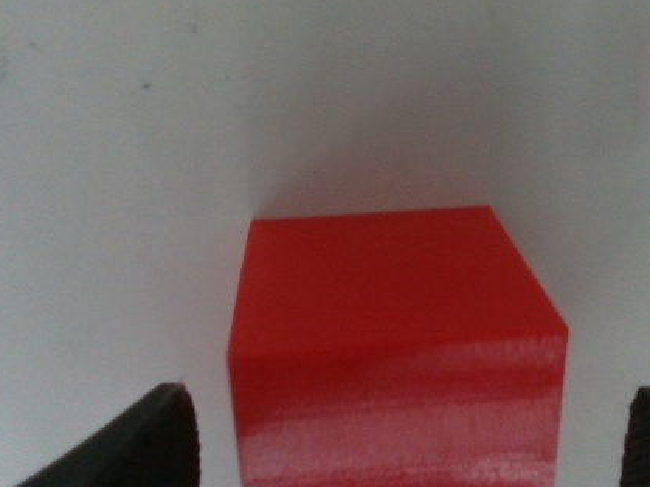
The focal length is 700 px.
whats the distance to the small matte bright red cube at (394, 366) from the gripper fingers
0.026 metres
